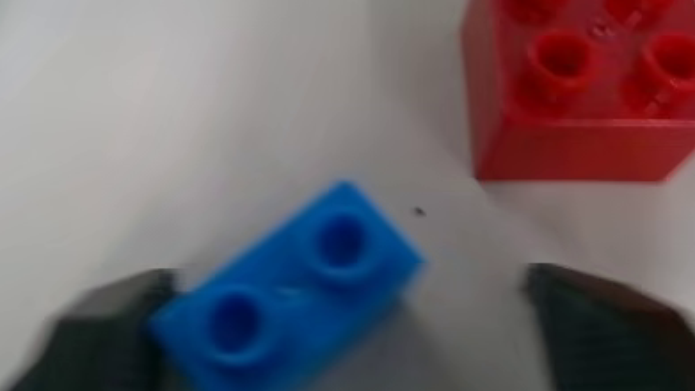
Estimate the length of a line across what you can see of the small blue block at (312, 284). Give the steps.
Physical size ≈ 3.3 cm
Endpoints: (188, 382), (390, 224)
Size in pixels = √((390 − 188)² + (382 − 224)²) = 256 px
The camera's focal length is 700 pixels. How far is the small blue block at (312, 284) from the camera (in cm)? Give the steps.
Depth = focal length × physical size / size in pixels = 700 × 3.3 / 256 = 9.0 cm
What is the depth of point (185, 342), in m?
0.088
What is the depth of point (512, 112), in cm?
9.8
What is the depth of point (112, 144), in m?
0.117
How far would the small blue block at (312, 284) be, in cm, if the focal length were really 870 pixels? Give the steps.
Depth = focal length × physical size / size in pixels = 870 × 3.3 / 256 = 11.2 cm
